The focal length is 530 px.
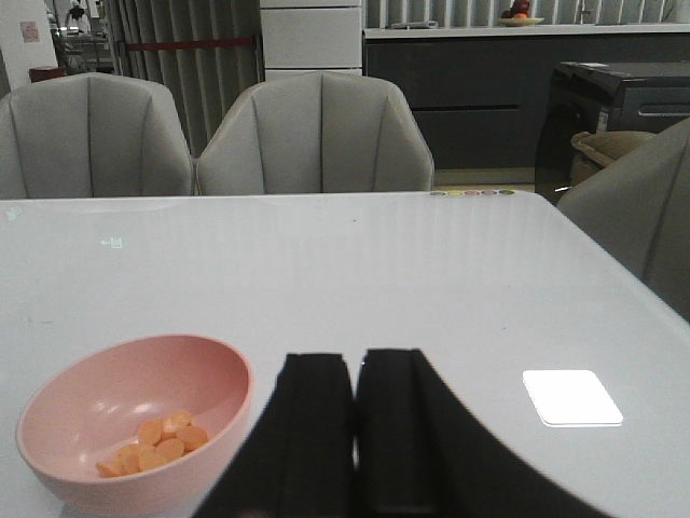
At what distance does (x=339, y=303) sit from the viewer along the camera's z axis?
54.0 centimetres

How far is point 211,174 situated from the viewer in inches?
41.71

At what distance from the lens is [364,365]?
111mm

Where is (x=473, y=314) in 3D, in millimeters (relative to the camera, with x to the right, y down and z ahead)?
(128, 66, 516)

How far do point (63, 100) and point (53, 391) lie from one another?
982 millimetres

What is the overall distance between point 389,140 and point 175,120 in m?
0.445

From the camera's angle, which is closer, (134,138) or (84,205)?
(84,205)

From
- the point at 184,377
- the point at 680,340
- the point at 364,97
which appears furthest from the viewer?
the point at 364,97

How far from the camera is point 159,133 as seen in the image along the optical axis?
1.081 m

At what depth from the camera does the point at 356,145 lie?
3.673ft

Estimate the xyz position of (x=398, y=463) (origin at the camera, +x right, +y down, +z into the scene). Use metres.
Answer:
(0.008, 0.032, 0.079)

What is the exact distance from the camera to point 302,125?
114.2cm

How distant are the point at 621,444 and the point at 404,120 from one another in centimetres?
80.3

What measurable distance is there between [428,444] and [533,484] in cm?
1.9

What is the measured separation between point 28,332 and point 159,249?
7.91 inches

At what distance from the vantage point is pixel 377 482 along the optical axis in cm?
7.5

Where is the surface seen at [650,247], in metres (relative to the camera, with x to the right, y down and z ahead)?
(0.434, 0.001, 0.753)

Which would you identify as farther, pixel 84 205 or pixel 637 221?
pixel 84 205

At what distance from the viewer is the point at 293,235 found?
70.9 centimetres

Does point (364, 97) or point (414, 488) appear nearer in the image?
point (414, 488)

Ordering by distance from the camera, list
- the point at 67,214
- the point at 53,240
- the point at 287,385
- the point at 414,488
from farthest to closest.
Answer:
the point at 67,214 > the point at 53,240 > the point at 287,385 > the point at 414,488

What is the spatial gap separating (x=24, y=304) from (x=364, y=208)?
0.454 meters

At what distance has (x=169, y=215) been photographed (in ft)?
2.611
